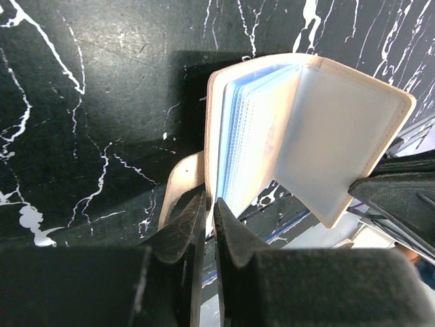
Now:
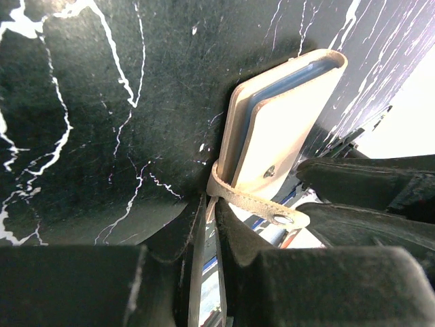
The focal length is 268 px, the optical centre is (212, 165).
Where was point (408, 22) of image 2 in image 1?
[412, 20]
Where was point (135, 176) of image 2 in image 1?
[99, 155]
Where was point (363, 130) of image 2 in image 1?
[401, 140]
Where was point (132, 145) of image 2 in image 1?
[89, 126]
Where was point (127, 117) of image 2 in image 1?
[78, 102]
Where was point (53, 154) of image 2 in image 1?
[19, 126]
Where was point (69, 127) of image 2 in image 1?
[29, 106]
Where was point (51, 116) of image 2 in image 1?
[12, 97]
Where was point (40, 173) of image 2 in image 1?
[12, 140]
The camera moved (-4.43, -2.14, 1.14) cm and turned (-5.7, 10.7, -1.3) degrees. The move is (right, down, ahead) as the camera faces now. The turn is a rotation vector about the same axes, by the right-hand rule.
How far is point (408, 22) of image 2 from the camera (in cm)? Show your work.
Same point in image 1: (412, 20)
Lens distortion: small
Corrected for the turn = (412, 20) rotated by (5.7, -10.7, 1.3) degrees = (355, 7)
Shift in x = 355 - 408 = -53 px
Pixels from centre = 355 - 212 = 143 px
Depth = (focal length · move right - pixels from centre · move ahead) / shift = (268 · (-4.43) - 143 · 1.14) / (-53) = (-1187.24 - 163.02) / (-53) = -1350.26 / (-53) = 25.5 cm
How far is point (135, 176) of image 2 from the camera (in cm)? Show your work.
Same point in image 1: (99, 155)
Lens distortion: small
Corrected for the turn = (99, 155) rotated by (5.7, -10.7, 1.3) degrees = (33, 122)
Shift in x = 33 - 135 = -102 px
Pixels from centre = 33 - 212 = -179 px
Depth = (focal length · move right - pixels from centre · move ahead) / shift = (268 · (-4.43) - (-179) · 1.14) / (-102) = (-1187.24 - (-204.06)) / (-102) = -983.18 / (-102) = 9.6 cm
